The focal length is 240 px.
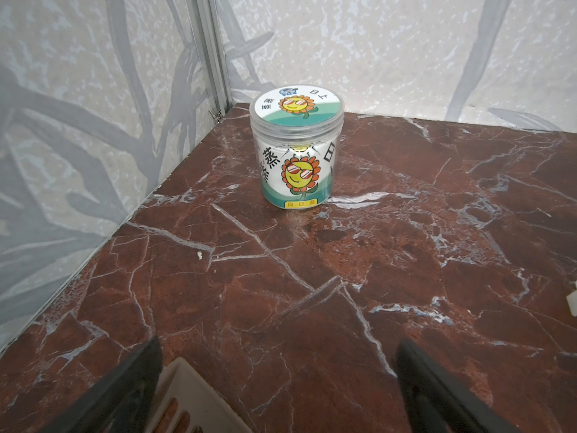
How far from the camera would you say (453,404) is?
0.219 ft

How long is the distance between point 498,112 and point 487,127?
0.054 metres

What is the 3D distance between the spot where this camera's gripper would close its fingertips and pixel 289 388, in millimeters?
78

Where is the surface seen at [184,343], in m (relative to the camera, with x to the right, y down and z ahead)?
(-0.074, 0.085, 0.171)

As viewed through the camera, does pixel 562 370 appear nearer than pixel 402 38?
Yes

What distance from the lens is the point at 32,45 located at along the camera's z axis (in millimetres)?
203

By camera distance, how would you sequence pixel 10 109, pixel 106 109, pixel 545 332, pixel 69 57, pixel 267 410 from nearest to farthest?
pixel 267 410 < pixel 545 332 < pixel 10 109 < pixel 69 57 < pixel 106 109

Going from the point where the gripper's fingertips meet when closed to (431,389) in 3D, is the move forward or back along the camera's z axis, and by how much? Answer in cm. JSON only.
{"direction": "back", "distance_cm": 1.9}

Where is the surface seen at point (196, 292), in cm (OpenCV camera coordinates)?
(-7.5, 5.8, 19.6)

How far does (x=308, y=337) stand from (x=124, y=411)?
0.118 meters

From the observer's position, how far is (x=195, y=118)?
0.423 metres

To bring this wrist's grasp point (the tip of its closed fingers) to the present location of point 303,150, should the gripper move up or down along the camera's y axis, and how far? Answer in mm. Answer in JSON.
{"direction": "up", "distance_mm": 102}

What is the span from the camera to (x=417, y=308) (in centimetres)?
18.4

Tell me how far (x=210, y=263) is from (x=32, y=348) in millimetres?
136

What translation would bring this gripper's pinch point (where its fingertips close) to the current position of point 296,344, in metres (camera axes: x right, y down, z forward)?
(0.011, 0.033, 0.075)

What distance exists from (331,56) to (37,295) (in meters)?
0.468

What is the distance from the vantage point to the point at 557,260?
0.208 m

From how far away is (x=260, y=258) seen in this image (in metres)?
0.216

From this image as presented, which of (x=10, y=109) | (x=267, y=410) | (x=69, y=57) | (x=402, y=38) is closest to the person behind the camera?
(x=267, y=410)

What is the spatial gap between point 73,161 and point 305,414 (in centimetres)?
31.0

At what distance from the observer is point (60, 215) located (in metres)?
0.245

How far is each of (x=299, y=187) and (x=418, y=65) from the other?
0.282 m

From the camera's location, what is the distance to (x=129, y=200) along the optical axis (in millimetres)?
322

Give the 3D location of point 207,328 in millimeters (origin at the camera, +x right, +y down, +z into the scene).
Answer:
(-60, 77, 177)

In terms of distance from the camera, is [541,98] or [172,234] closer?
[172,234]

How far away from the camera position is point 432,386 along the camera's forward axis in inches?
2.96

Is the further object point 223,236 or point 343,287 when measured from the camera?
point 223,236
